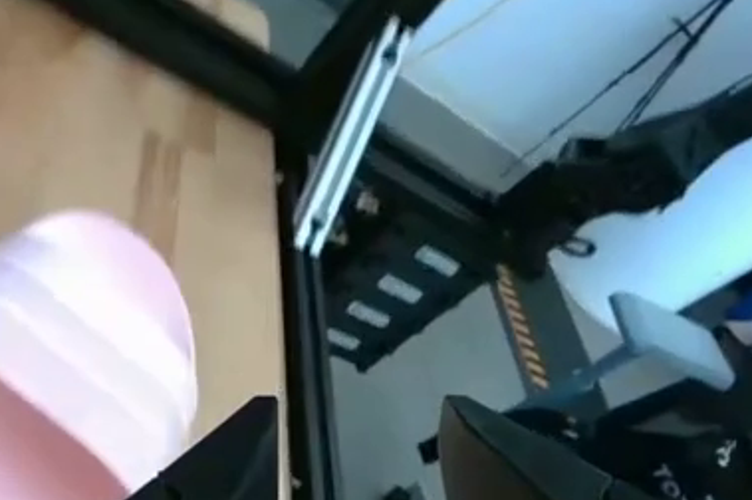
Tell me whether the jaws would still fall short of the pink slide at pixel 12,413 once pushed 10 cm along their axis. no
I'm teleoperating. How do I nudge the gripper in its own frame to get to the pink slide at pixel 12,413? left by 9.3 cm, down by 4.2 cm and forward by 7.8 cm
